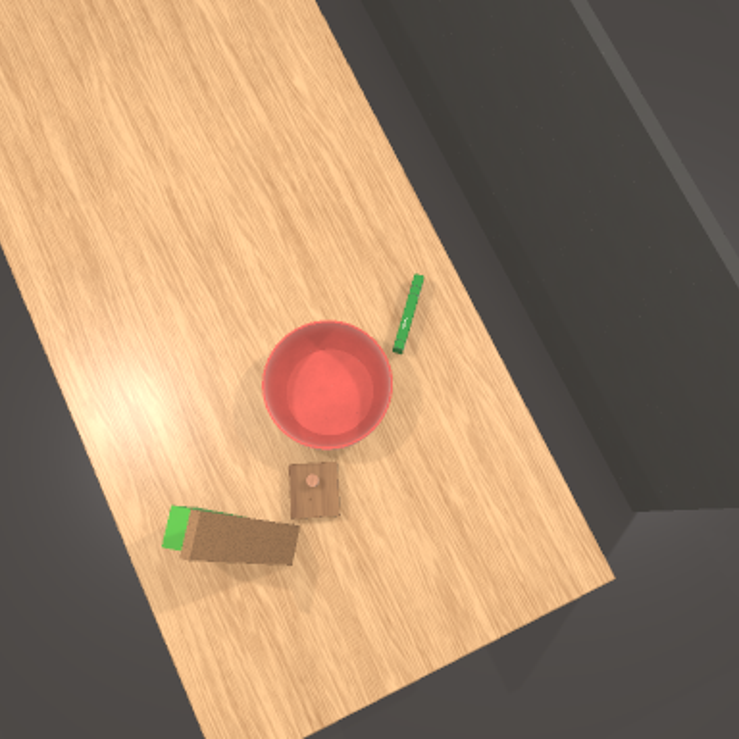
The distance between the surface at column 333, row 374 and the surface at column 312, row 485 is 173 mm.
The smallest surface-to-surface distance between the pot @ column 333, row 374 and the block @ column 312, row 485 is 21 mm.
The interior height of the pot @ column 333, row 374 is 71 mm.
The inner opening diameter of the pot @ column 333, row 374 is 177 mm.
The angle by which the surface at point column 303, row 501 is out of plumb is 90°.
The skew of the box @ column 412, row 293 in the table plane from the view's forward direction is 16°.
